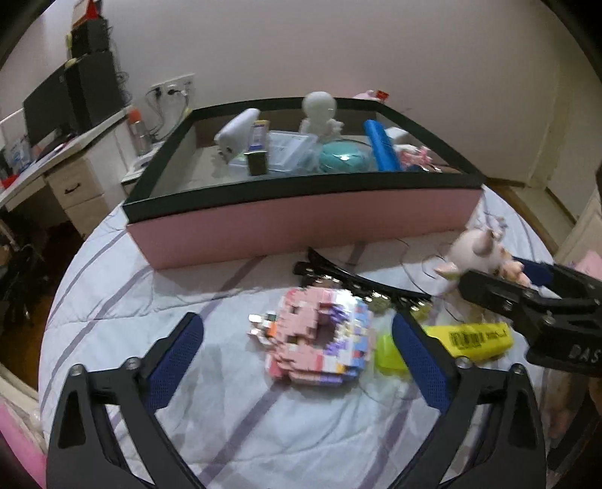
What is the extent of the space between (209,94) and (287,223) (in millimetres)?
1210

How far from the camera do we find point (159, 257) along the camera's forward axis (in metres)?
0.144

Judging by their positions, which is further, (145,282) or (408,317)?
(145,282)

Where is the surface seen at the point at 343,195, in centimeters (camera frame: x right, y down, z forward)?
(2.8, -3.1, 13.4)

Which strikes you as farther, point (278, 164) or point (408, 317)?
point (278, 164)

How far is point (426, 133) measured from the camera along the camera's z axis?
0.209 m

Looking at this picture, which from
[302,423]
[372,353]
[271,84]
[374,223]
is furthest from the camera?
[271,84]

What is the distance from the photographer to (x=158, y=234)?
130 mm

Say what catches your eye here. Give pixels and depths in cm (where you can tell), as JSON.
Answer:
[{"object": "teal round case", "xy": [344, 158], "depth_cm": 19.8}, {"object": "clear plastic case", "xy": [290, 151]}, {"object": "pink building-block model", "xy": [320, 339], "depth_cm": 11.1}, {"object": "white figurine", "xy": [320, 113], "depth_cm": 25.8}, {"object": "small dark carton", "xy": [258, 162], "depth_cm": 15.8}, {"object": "blue rectangular pack", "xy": [382, 147], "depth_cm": 18.2}]

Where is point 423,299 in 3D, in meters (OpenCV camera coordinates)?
(0.080, 0.033, 0.127)

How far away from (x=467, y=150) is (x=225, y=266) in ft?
6.905

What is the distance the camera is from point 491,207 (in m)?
0.205

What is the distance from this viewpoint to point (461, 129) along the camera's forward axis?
127.1 centimetres

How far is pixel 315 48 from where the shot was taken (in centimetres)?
85.4

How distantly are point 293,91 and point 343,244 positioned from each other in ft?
3.916

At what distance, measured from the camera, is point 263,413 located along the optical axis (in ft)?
0.305

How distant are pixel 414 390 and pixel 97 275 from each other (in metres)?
0.247

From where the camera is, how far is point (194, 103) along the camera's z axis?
3.174ft
